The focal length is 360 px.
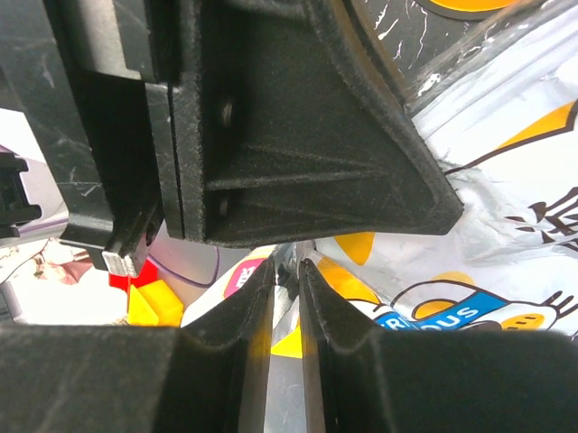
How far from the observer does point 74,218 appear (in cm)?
7.6

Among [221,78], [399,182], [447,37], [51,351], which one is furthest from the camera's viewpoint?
[447,37]

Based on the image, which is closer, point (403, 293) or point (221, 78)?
point (221, 78)

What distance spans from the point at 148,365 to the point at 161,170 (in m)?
0.053

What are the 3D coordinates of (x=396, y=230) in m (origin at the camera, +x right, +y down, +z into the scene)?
(0.034, 0.003, 0.111)

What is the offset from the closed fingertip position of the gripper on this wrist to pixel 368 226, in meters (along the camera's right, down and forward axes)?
(0.026, -0.018, -0.040)

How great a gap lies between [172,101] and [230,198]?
0.044 meters

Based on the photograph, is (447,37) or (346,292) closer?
(346,292)

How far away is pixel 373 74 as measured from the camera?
7.0cm

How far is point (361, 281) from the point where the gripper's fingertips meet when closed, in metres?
0.038

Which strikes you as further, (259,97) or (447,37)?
(447,37)

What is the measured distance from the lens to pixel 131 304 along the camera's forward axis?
0.901 metres

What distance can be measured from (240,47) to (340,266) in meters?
0.111

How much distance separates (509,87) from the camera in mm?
82

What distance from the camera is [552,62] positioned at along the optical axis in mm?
77

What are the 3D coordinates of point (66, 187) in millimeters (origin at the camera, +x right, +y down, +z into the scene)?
(-44, -7, 69)

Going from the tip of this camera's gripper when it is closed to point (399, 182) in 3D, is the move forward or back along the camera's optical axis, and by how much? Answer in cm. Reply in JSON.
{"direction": "back", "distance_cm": 5.5}

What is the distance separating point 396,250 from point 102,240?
10.7 cm

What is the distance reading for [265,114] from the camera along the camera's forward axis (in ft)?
0.261

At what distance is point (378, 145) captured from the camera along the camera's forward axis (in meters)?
0.085

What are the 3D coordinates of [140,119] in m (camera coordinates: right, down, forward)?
(-0.031, -0.021, 0.073)

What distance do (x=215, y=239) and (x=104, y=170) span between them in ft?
0.126

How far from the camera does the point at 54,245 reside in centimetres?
84.9

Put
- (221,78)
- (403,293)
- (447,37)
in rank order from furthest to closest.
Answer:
1. (447,37)
2. (403,293)
3. (221,78)

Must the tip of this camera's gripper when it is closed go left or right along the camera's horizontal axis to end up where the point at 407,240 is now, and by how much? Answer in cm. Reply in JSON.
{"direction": "right", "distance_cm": 4.8}

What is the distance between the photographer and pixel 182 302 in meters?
0.863

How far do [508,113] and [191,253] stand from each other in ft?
2.445
